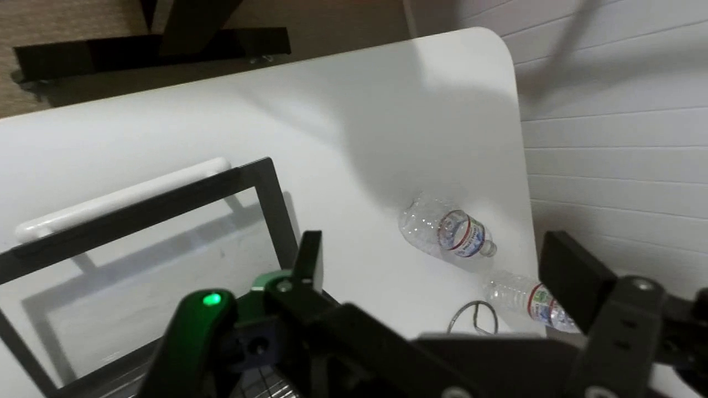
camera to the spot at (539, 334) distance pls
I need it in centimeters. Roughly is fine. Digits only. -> 81
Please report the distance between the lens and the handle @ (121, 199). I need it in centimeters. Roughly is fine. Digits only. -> 40
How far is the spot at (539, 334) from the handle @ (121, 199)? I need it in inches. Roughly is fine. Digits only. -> 31
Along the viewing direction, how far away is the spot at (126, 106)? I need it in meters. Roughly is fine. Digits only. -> 0.41
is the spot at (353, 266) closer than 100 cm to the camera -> yes
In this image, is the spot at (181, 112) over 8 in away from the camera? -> yes
